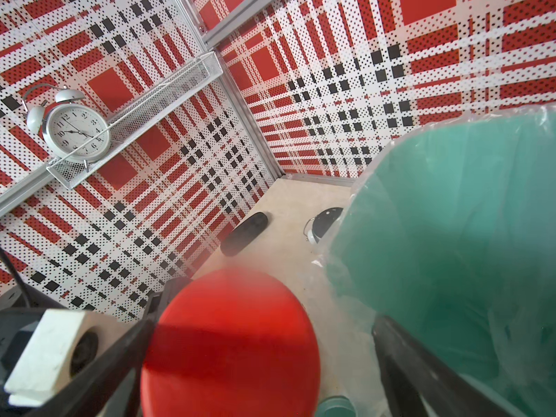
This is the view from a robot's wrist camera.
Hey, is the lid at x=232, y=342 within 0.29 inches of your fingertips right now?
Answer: no
